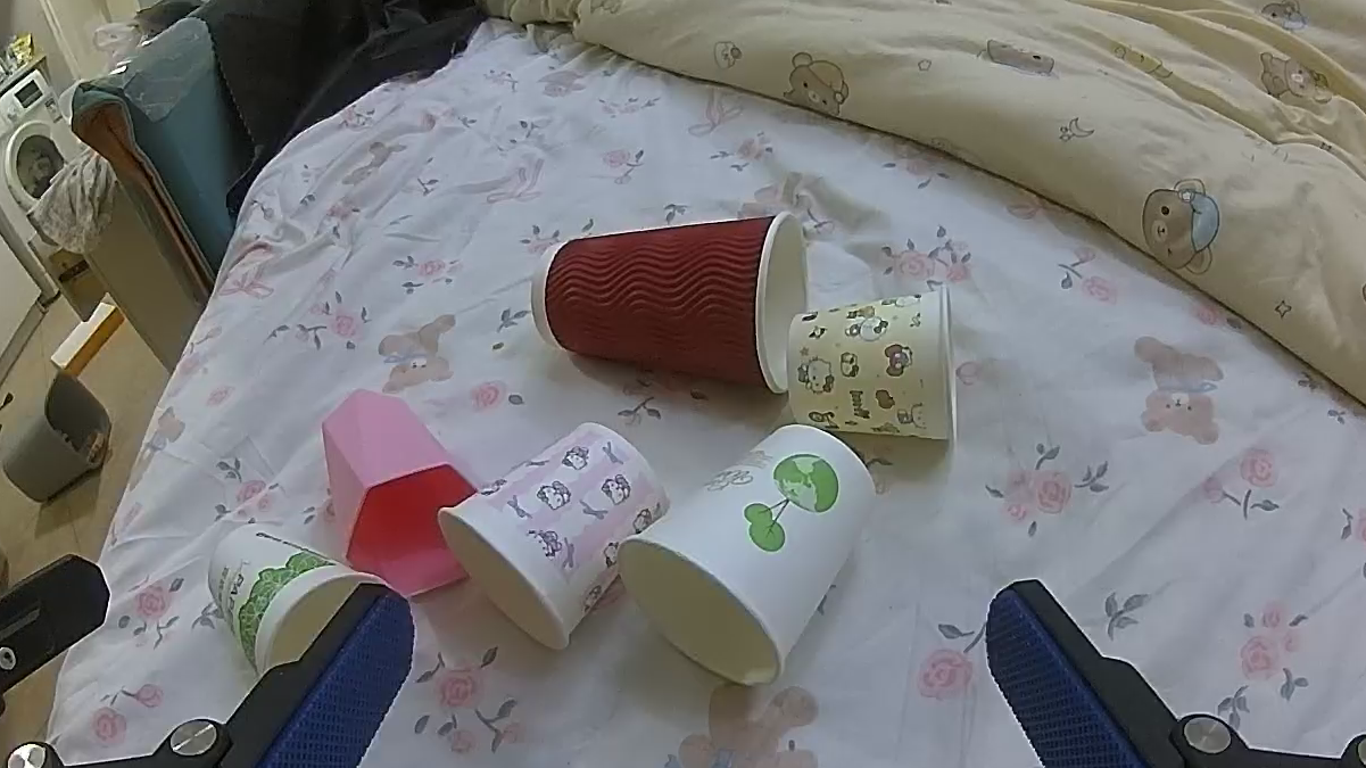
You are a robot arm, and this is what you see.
If the white paper cup at (736, 569) marks the destination, how far should the dark red ribbed cup at (698, 297) travel left/right, up/down and forward/back as the camera sees it? Report lengths in centimetres. Roughly is fine.
1 cm to the right, 10 cm down, 10 cm back.

I'm curious, is the white paper cup at (736, 569) narrower than 2 cm? Return a boolean.
False

